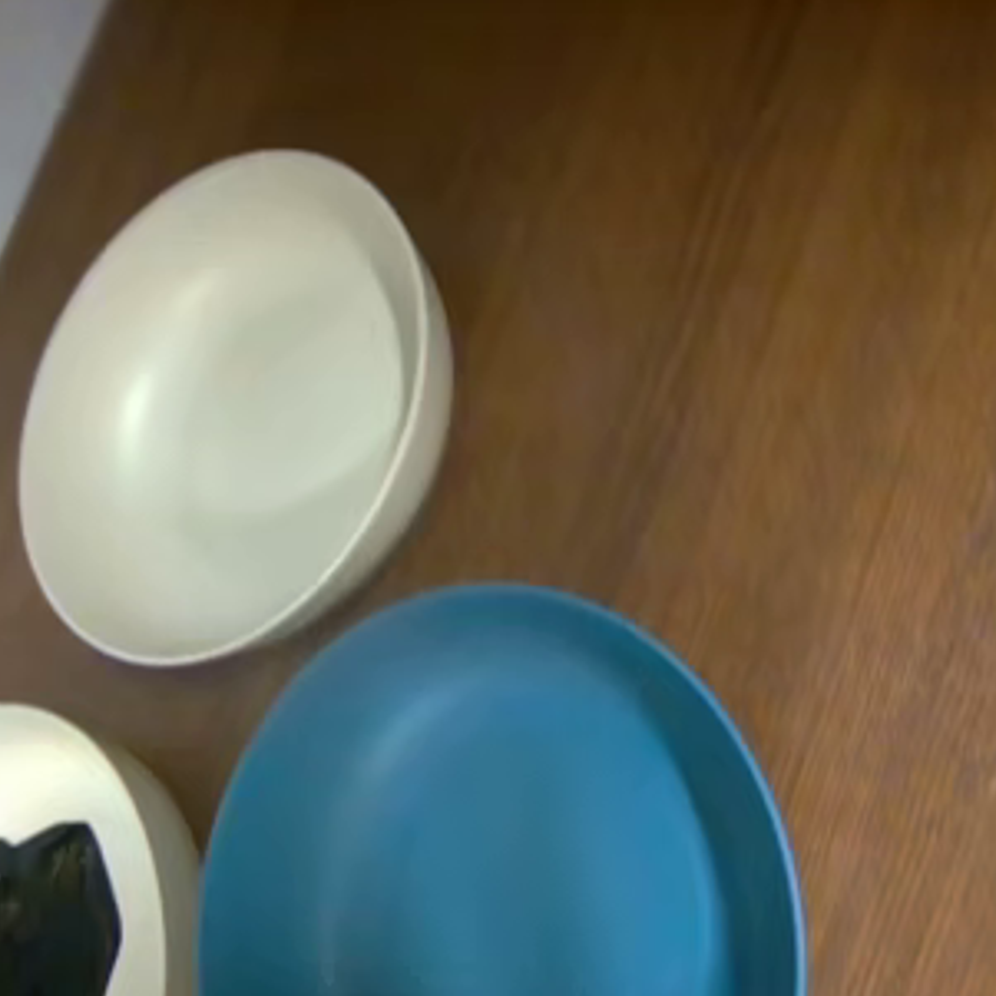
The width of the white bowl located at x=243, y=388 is 20 cm.
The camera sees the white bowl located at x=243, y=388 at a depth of 46 cm.
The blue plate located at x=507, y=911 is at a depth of 35 cm.
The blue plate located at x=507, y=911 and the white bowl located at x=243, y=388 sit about 25 cm from each other.
